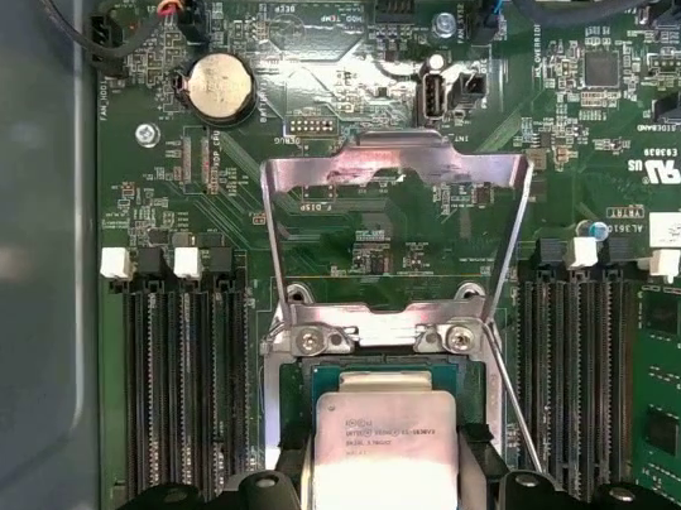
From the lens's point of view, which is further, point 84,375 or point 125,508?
point 84,375

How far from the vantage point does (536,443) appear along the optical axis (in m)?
0.159

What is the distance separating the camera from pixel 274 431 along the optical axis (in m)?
0.159

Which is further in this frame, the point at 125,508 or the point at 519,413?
the point at 519,413

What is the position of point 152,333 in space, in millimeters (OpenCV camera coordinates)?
(-58, 25, 158)

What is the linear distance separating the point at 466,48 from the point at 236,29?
7.4 centimetres

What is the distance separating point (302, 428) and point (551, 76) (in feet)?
0.447

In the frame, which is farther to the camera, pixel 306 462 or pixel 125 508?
pixel 306 462

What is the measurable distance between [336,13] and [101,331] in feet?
0.410

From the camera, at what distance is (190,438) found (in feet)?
0.522

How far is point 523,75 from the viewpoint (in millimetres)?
159

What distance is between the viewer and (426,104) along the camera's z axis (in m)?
0.150

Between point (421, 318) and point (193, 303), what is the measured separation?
0.070 metres

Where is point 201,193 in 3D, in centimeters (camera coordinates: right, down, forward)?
(-4.4, -1.9, 16.0)

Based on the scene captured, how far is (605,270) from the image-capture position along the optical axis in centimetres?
14.7

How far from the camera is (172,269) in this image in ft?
0.500

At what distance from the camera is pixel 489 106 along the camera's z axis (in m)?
0.159

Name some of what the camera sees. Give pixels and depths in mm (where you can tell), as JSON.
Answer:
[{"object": "coin battery", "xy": [220, 83], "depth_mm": 153}, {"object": "thin wire locking lever", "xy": [513, 405]}, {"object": "green motherboard", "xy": [335, 52], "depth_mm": 159}, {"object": "cpu cover", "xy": [463, 172]}]
